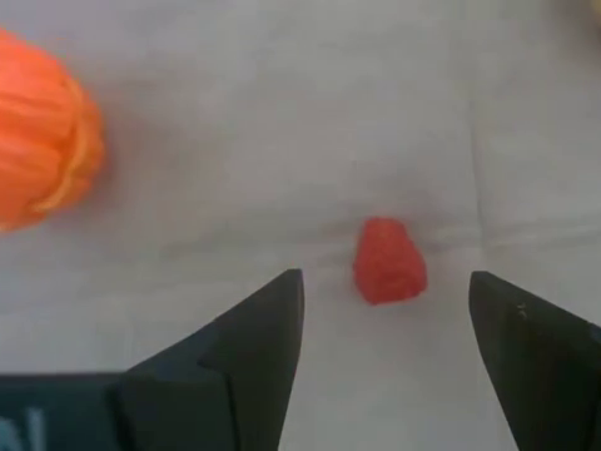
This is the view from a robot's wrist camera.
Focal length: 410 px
(1) If I add a logo on one half, which half keeps it off the orange ribbed toy pumpkin, right or left?
Solution: Right
(2) To separate the orange ribbed toy pumpkin from the gripper, is it good advice to move the orange ribbed toy pumpkin toward the camera image's left?
Solution: Yes
